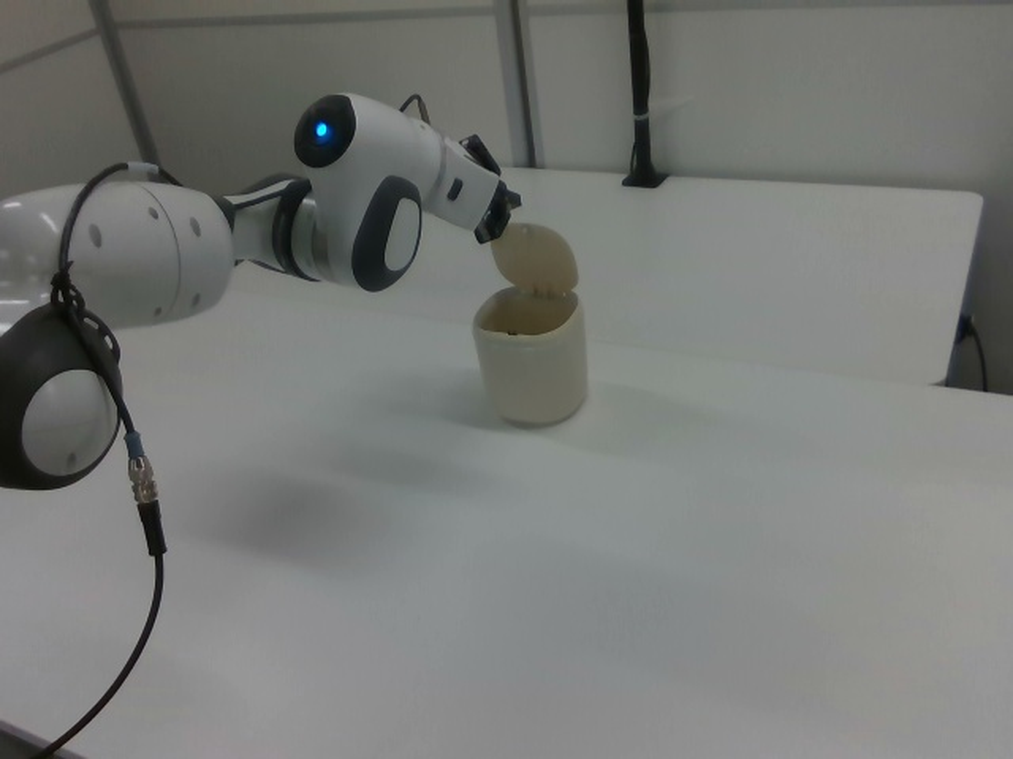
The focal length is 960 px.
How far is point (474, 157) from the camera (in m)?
1.042
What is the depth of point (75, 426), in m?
0.589
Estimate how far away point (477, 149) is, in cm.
111.3
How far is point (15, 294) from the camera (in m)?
0.629
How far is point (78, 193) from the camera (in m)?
0.667
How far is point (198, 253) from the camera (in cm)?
71.3
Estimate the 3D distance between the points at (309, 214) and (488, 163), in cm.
28.4
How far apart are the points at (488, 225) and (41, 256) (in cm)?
55.7
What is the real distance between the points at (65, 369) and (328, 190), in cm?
35.3
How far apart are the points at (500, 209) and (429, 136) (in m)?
0.193
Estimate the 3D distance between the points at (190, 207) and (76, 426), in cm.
20.5
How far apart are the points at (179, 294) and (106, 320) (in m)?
0.058
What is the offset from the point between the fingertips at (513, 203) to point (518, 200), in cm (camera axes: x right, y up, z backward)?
0.6, 0.1, 1.3
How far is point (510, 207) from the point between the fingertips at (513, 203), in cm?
2.9
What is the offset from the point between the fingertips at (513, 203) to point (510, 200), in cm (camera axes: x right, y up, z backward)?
-0.4, -0.2, 3.3
